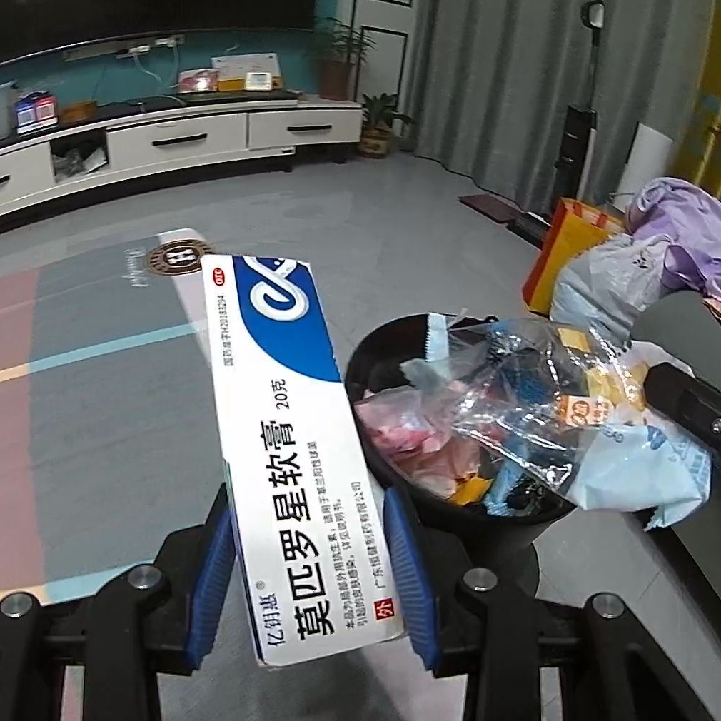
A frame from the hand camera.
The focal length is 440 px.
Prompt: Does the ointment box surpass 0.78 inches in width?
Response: Yep

